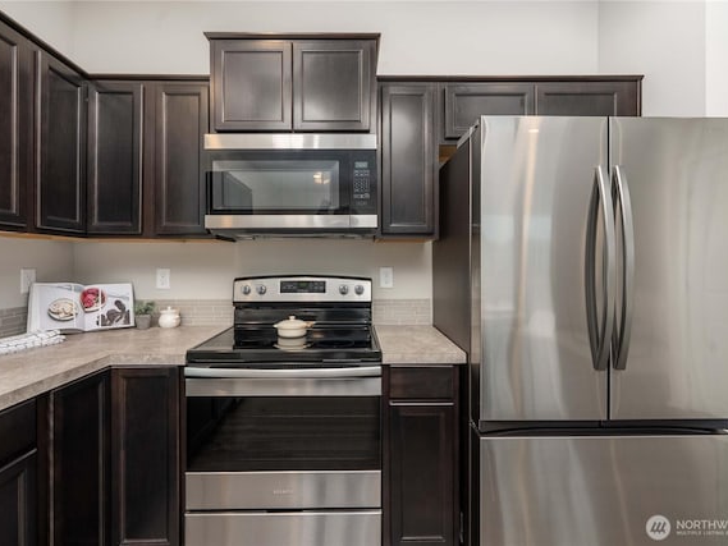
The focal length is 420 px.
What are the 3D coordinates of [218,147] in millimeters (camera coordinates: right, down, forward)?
(-667, -572, 1883)

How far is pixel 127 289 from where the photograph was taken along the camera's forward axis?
7.54ft

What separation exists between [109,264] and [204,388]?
1.22m

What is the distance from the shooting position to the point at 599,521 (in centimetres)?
150

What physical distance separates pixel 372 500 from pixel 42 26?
2.83 m

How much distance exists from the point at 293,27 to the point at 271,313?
170 centimetres

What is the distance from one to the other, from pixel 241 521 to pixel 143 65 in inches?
97.0

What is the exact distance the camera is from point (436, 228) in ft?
6.79

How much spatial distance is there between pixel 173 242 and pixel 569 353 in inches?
79.6

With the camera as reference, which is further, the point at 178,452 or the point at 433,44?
the point at 433,44

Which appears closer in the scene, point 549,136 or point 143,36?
point 549,136

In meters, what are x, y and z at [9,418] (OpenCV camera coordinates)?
(-1.02, 0.42, 1.18)

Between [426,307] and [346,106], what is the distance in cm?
119

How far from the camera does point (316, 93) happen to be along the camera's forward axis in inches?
77.1

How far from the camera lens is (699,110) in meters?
1.74

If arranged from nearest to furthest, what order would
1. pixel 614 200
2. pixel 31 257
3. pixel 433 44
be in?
pixel 614 200, pixel 31 257, pixel 433 44

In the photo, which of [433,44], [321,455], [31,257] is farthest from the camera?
[433,44]

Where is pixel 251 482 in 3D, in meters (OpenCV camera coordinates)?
(-0.46, 0.85, 1.68)

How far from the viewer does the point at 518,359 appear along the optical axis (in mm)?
1482

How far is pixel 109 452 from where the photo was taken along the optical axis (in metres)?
1.64

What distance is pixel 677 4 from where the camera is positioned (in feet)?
6.14

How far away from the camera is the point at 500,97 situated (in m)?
2.08

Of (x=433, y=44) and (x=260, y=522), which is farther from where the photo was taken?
(x=433, y=44)
